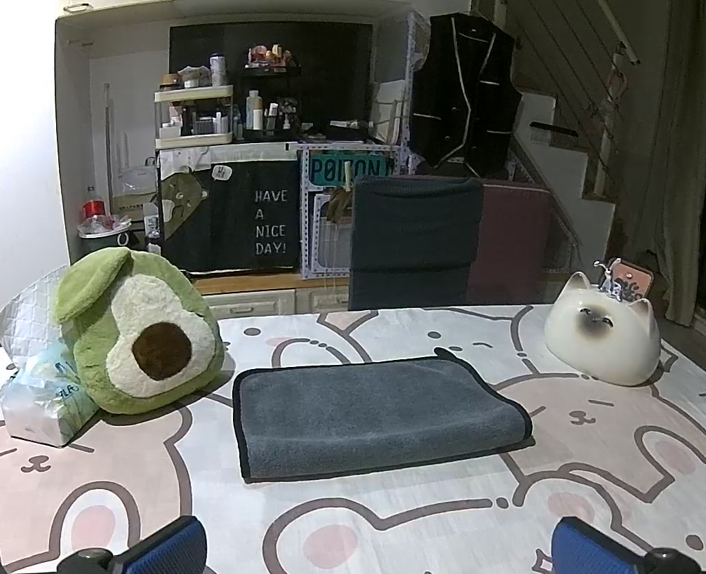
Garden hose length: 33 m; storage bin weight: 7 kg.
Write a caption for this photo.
A folded grey cloth lies on a cartoon-print tablecloth between a green plush and a cat-shaped container.
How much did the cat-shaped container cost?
I can't tell its price from a photo.
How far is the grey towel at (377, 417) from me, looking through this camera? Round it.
The depth is 2 feet.
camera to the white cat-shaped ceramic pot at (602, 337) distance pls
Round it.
I'd estimate 2 feet.
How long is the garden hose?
The garden hose is 33 m long.
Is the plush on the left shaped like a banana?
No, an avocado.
